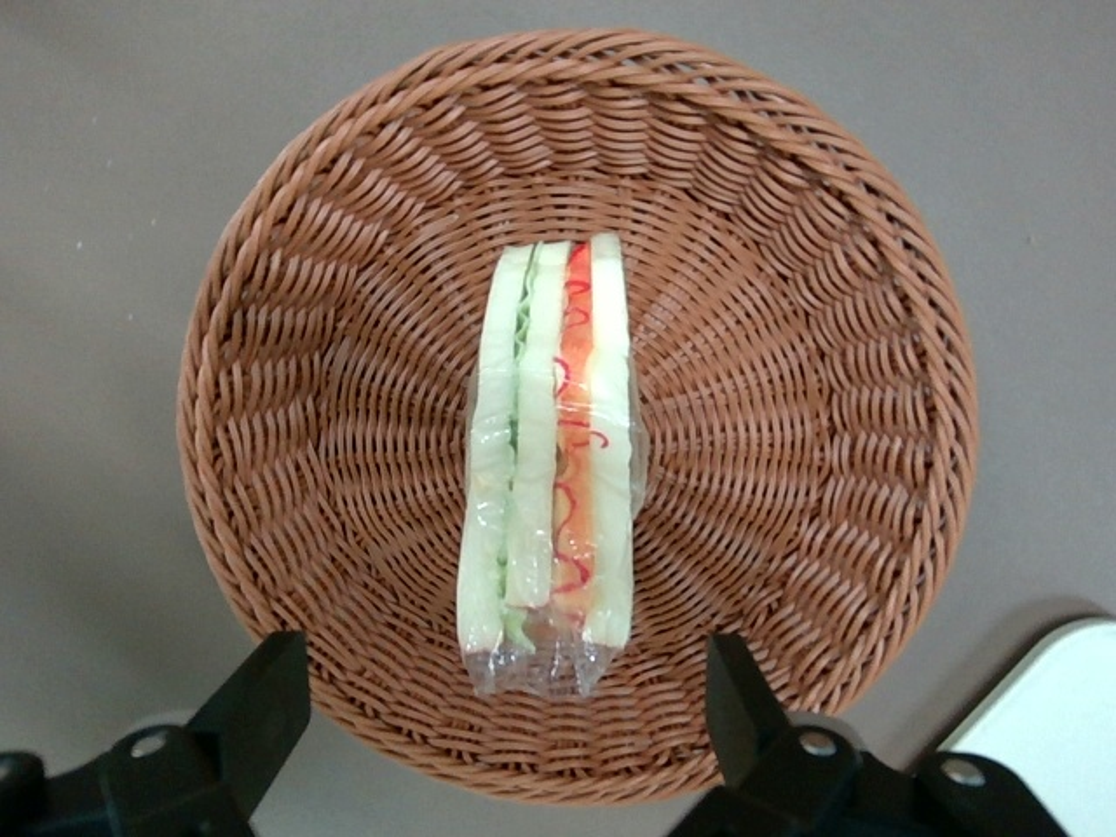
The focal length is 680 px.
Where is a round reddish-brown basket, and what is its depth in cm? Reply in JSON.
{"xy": [808, 393], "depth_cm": 27.8}
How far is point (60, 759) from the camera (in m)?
0.353
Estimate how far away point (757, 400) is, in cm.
27.7
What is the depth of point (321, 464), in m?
0.297
